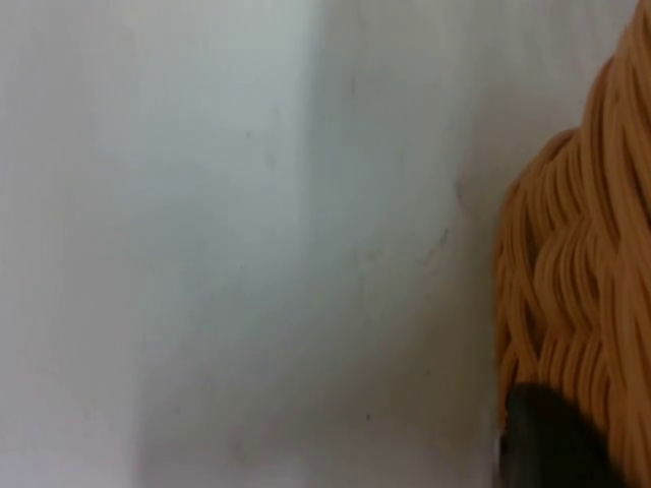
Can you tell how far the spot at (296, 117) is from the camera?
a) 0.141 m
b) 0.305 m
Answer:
a)
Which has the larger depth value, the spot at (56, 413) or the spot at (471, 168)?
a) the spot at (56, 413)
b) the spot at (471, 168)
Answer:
b)
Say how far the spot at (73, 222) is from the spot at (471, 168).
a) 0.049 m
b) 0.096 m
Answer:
b)
